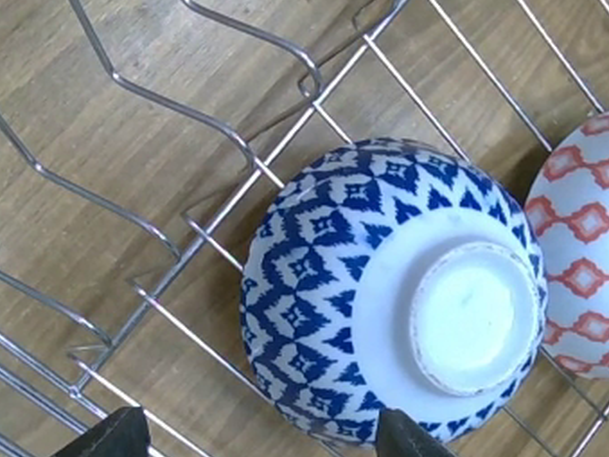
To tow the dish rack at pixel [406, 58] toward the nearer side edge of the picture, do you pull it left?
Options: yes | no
no
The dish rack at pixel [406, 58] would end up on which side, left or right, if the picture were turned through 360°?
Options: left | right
right
